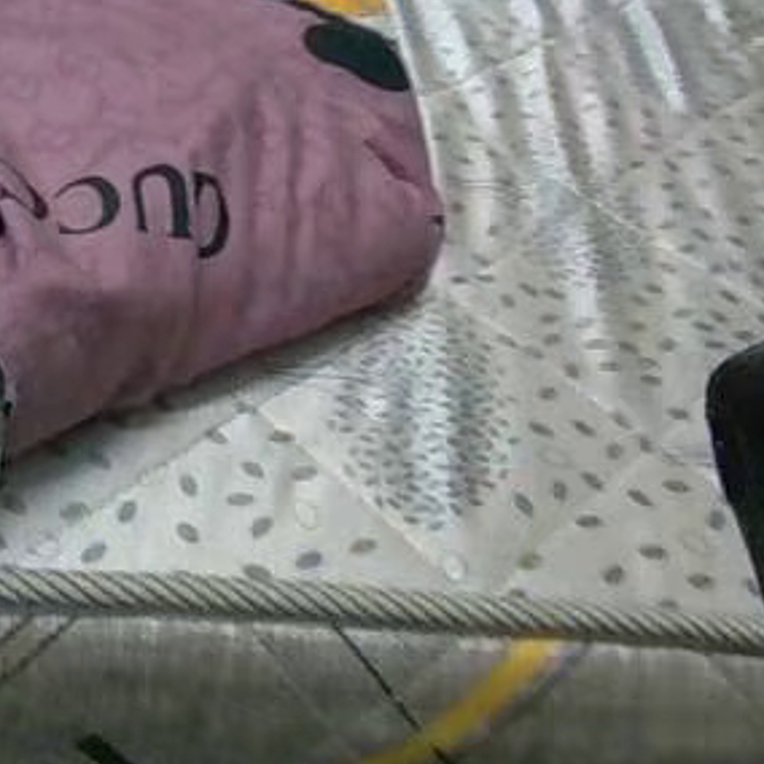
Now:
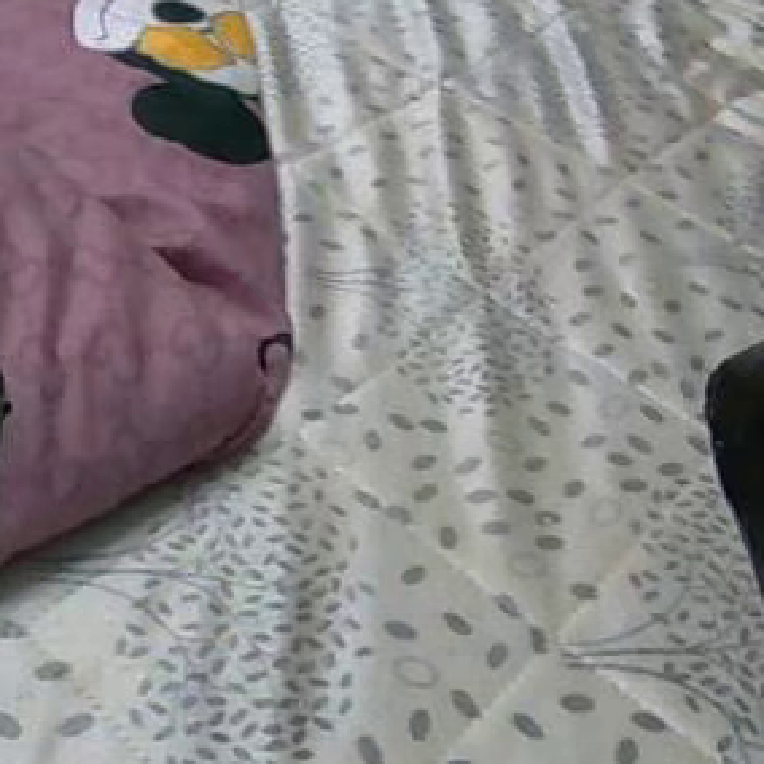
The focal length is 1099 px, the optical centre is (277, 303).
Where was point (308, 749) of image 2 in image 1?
[478, 499]
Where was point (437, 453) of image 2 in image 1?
[559, 313]
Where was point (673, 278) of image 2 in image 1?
[743, 200]
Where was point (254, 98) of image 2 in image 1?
[394, 42]
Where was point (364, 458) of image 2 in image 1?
[503, 313]
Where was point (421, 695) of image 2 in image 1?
[559, 472]
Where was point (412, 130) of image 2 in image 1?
[522, 77]
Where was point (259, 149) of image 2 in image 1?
[403, 81]
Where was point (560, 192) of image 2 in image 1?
[646, 131]
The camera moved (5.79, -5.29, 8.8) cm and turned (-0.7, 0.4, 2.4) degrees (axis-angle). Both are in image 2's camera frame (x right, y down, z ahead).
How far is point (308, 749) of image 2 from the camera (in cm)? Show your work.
Same point in image 1: (478, 499)
Lens distortion: small
Corrected for the turn = (478, 499) rotated by (0.7, -0.4, -2.4) degrees = (477, 477)
Shift in y = 477 - 749 = -272 px
Pixels from centre = 477 - 303 = 174 px
Depth = (focal length × move down - pixels from centre × move ahead) / shift = (1099 × (-5.29) - 174 × 8.8) / (-272) = (-5813.71 - 1531.2) / (-272) = -7344.91 / (-272) = 27.0 cm
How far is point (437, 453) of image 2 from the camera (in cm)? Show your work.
Same point in image 1: (559, 313)
Lens distortion: small
Corrected for the turn = (559, 313) rotated by (0.7, -0.4, -2.4) degrees = (551, 288)
Shift in y = 288 - 453 = -165 px
Pixels from centre = 288 - 303 = -15 px
Depth = (focal length × move down - pixels from centre × move ahead) / shift = (1099 × (-5.29) - (-15) × 8.8) / (-165) = (-5813.71 - (-132)) / (-165) = -5681.71 / (-165) = 34.4 cm
